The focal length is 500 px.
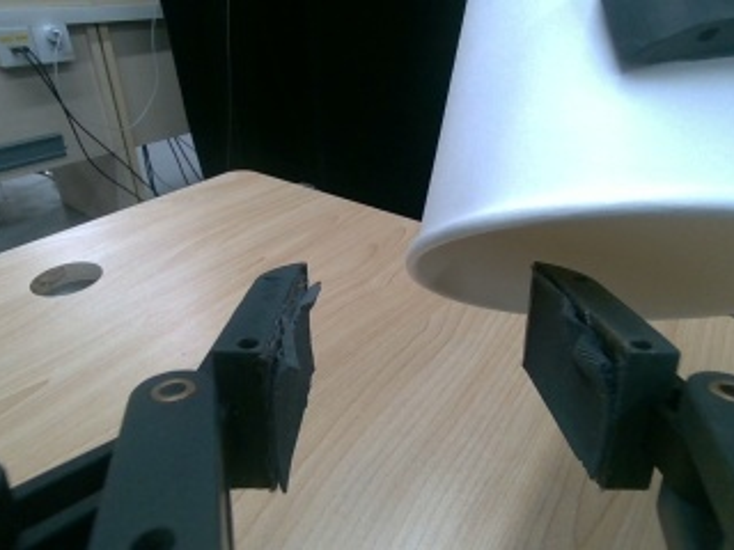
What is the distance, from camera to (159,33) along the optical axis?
1.466 meters

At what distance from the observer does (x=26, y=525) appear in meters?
0.060

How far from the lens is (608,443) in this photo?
0.240 ft

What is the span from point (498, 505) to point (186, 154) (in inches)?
68.57

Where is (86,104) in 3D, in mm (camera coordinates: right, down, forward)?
(-789, -480, 1390)

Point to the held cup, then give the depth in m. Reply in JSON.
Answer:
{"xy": [625, 173], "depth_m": 0.075}

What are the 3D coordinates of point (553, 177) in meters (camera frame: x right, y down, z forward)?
(0.031, -0.016, 0.081)

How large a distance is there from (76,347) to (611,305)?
0.324 m

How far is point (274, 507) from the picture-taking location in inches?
8.68

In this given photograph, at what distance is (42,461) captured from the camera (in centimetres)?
24.0

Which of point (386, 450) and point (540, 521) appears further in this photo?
point (386, 450)

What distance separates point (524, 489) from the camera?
229 millimetres

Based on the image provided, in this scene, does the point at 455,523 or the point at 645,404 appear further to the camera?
the point at 455,523

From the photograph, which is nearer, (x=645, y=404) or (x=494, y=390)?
(x=645, y=404)

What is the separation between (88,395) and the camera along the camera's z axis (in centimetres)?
27.7

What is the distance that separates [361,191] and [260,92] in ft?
1.291

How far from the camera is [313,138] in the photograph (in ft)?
4.919

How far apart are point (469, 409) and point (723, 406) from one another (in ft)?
0.713
